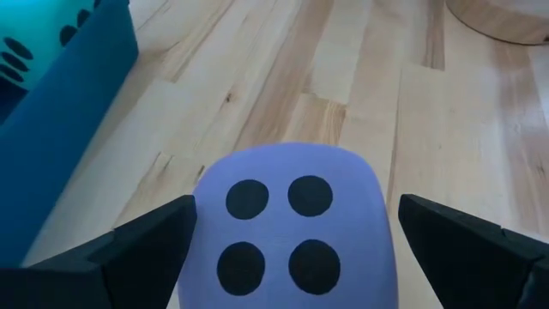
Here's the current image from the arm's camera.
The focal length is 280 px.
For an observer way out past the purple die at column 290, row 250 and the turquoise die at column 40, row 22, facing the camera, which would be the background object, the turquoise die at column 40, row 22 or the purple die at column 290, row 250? the purple die
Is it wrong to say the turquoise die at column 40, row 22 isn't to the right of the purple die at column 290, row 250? no
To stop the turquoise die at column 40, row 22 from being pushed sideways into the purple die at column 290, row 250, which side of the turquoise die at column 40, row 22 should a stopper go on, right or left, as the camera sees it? right
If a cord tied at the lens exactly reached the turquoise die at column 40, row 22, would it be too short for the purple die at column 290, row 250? no
